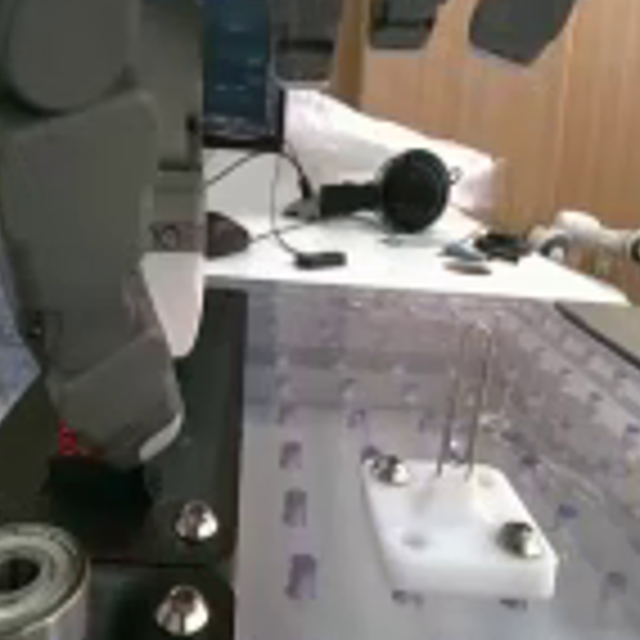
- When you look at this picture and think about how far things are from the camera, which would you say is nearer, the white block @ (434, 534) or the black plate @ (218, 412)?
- The white block.
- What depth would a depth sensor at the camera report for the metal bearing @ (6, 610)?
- 87mm.
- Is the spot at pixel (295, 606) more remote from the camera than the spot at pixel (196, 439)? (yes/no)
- No.
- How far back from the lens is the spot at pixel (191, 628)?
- 112mm.
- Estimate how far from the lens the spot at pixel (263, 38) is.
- 946mm.
